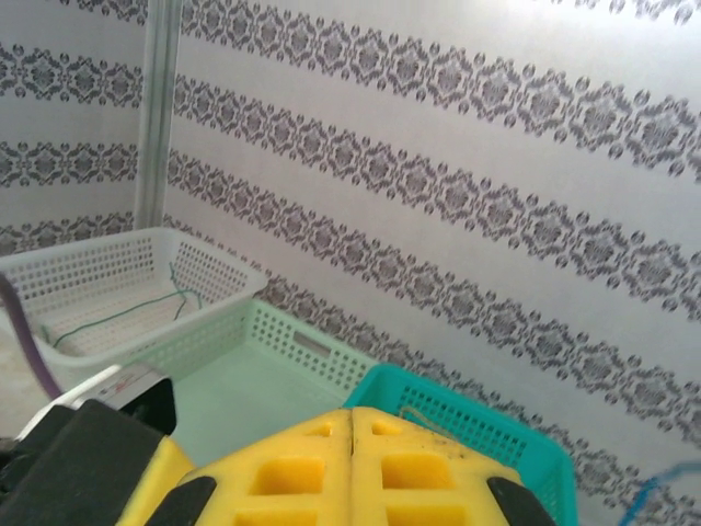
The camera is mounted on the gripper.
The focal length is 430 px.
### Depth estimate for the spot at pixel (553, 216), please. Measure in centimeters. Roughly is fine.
About 51 cm

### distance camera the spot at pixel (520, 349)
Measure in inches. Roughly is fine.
About 22 in

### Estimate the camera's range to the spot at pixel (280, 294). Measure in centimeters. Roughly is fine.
About 76 cm

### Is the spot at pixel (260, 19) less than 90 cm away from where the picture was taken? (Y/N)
Y

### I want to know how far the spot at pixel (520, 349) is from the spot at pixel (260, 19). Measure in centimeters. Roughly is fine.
About 61 cm

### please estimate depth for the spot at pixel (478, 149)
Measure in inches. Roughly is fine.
About 21 in

